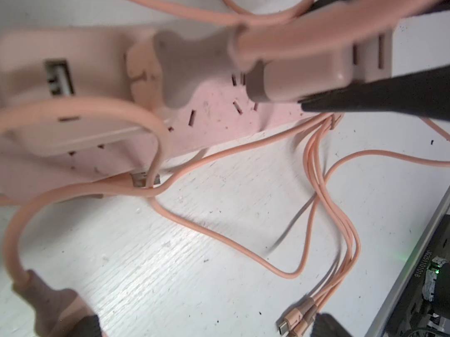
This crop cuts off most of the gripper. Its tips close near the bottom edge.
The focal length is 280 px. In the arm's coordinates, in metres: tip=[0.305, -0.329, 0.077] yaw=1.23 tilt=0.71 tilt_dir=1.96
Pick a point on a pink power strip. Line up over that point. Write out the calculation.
Pink power strip: at (219, 117)
Where the gripper would land: (141, 268)
Offset right in the picture ≈ 0.031 m
Offset up in the picture ≈ 0.076 m
Picture right, in the arm's axes = (cos(yaw), sin(yaw)) = (cos(1.23), sin(1.23)) = (0.334, 0.942)
Picture up, in the arm's axes = (-sin(yaw), cos(yaw)) = (-0.942, 0.334)
Move = offset right × picture right + offset up × picture up = 0.031 × (0.334, 0.942) + 0.076 × (-0.942, 0.334) = (-0.061, 0.055) m
Goal = tip + move = (0.305, -0.329) + (-0.061, 0.055) = (0.244, -0.274) m
Distance to move = √((-0.061)² + 0.055²) = 0.082 m
Already lined up (within 0.02 m)? 0.082 ≥ 0.02, so no
